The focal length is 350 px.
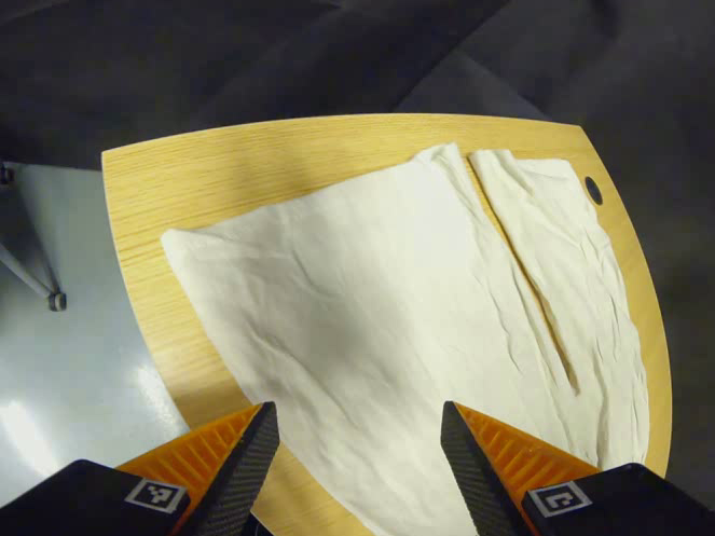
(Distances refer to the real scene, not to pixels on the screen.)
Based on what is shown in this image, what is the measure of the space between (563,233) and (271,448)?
0.404 metres

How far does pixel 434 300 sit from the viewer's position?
256 millimetres

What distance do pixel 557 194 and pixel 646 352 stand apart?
0.396 metres

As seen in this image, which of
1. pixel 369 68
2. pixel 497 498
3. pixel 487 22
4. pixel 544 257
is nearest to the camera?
pixel 497 498

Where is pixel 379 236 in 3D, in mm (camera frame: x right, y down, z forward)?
(16, -26, 250)

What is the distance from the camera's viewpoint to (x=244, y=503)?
86 mm

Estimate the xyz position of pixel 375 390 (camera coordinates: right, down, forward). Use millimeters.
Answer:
(12, 92, 214)

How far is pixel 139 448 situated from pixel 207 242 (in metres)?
0.785

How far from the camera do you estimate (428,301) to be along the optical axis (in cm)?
25.4

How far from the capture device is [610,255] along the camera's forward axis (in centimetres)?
40.2

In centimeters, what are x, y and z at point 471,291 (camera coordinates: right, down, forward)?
(9.5, 2.3, 27.5)

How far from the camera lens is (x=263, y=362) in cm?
19.0

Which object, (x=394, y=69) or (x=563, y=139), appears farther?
(x=394, y=69)

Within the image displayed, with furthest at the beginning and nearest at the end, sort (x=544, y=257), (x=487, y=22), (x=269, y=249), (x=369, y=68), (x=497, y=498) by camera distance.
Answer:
1. (x=369, y=68)
2. (x=487, y=22)
3. (x=544, y=257)
4. (x=269, y=249)
5. (x=497, y=498)

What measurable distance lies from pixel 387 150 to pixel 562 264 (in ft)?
0.816

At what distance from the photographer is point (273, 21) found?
1.313 feet

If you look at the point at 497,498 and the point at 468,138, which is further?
the point at 468,138

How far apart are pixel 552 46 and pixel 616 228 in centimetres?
40.2

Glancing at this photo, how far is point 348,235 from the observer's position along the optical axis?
240 millimetres

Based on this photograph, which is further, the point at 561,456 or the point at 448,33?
the point at 448,33

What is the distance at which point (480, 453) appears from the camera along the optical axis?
0.098 m

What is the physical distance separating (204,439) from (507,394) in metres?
0.253

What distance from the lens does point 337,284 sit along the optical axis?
226 mm
